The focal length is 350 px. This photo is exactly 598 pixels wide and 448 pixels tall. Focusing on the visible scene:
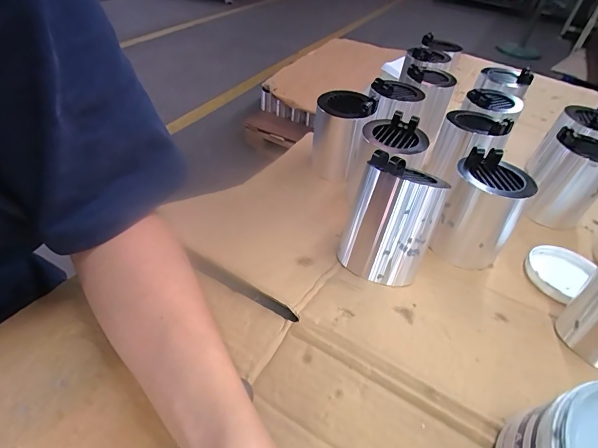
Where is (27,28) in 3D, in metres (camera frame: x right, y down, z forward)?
(-0.139, -0.099, 0.180)

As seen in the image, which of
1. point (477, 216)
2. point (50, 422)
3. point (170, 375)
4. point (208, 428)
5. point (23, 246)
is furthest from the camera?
point (477, 216)

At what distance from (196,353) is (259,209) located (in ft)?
0.880

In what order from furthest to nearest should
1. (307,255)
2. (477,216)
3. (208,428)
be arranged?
(477,216) → (307,255) → (208,428)

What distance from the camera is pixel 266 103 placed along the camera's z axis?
1958 mm

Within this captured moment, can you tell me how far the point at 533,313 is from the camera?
15.27 inches

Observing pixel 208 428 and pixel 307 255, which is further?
pixel 307 255

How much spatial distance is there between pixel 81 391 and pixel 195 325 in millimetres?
109

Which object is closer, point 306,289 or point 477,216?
point 306,289

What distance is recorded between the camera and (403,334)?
0.298 metres

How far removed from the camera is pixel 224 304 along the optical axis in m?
0.306

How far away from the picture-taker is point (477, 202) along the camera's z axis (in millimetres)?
397

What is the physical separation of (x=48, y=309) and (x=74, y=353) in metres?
0.057

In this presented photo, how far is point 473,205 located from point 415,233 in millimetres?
109

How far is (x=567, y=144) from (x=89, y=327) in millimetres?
584

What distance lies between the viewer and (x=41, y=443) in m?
0.228

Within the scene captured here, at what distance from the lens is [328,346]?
11.06 inches

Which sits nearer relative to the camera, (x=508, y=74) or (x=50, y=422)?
(x=50, y=422)

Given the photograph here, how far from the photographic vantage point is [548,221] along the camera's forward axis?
1.706 feet

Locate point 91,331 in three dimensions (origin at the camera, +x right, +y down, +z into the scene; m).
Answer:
(-0.168, 0.087, 0.285)

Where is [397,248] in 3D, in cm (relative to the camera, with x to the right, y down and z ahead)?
(9.7, 2.4, 34.7)

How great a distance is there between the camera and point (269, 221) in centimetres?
43.3

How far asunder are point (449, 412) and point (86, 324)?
289 millimetres
